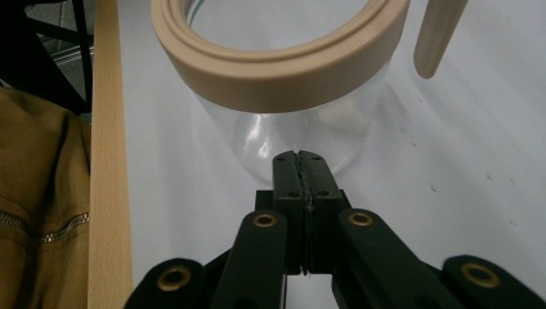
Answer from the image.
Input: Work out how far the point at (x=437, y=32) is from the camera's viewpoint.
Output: 11.8cm.
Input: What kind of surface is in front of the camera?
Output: A white tabletop with a wooden edge
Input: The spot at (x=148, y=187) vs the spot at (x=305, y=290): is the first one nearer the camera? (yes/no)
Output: No.
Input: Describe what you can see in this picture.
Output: A clear container with a beige rim stands on a white surface, with a beige piece hanging down at its right. A black gripper reaches in from the bottom of the view. On the left, past a wooden edge, there is some brown fabric with a zipper.
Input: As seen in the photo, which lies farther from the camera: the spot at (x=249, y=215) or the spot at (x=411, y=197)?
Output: The spot at (x=411, y=197).
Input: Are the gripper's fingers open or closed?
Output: Closed
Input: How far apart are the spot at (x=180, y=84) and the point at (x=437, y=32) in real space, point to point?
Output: 15.5cm.
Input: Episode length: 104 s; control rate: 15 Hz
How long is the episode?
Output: 104 s
